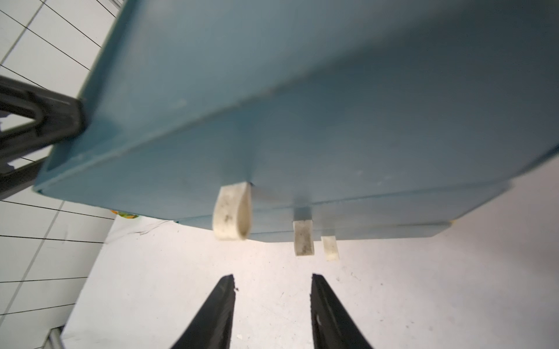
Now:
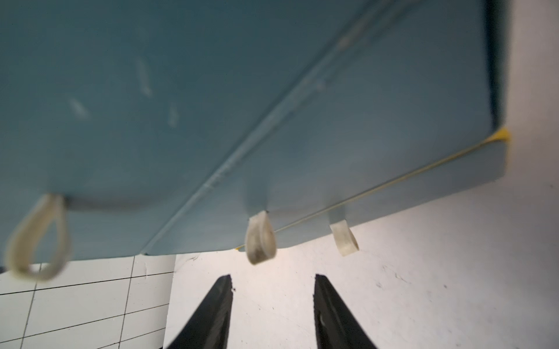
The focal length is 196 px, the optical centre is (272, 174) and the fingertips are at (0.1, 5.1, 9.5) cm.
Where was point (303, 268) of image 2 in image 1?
[277, 259]
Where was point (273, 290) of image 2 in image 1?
[242, 275]
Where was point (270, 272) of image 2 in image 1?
[241, 259]
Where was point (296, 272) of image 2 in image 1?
[269, 262]
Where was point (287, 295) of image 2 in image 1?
[256, 280]
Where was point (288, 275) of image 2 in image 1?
[260, 263]
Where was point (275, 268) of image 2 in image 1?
[248, 256]
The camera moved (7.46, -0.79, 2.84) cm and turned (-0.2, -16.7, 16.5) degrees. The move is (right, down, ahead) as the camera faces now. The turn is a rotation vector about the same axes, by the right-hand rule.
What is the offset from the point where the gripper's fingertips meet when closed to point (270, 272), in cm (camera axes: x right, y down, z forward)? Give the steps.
In image 1: (241, 259)
Lens distortion: small
With the camera's turn undone = (241, 259) rotated by (0.2, 16.7, -16.5) degrees = (324, 257)
Parallax in x = 324 − 270 = 54 px
Pixels from centre = 324 − 272 = 52 px
Depth = (focal length × move right − pixels from centre × move ahead) ÷ parallax = (196 × 7.46 − 52 × 2.84) ÷ 54 = (1462.16 − 147.68) ÷ 54 = 1314.48 ÷ 54 = 24.3 cm
Right of the camera ≈ -0.3 cm
Down from the camera ≈ 11.4 cm
From the fingertips = (right, down, depth) − fingertips = (-0.3, 11.4, 24.3) − (0.1, 5.1, 9.5) = (-0.4, 6.3, 14.8) cm
Would the fingertips close on that exact spot? no
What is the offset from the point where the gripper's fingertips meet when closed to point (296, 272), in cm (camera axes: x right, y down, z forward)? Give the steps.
In image 1: (269, 262)
Lens distortion: small
With the camera's turn undone = (269, 262) rotated by (0.2, 16.7, -16.5) degrees = (354, 255)
Parallax in x = 354 − 296 = 58 px
Pixels from centre = 354 − 272 = 82 px
Depth = (focal length × move right − pixels from centre × move ahead) ÷ parallax = (196 × 7.46 − 82 × 2.84) ÷ 58 = (1462.16 − 232.88) ÷ 58 = 1229.28 ÷ 58 = 21.2 cm
Right of the camera ≈ 2.7 cm
Down from the camera ≈ 9.9 cm
From the fingertips = (right, down, depth) − fingertips = (2.7, 9.9, 21.2) − (0.1, 5.1, 9.5) = (2.6, 4.8, 11.7) cm
Would the fingertips close on that exact spot? no
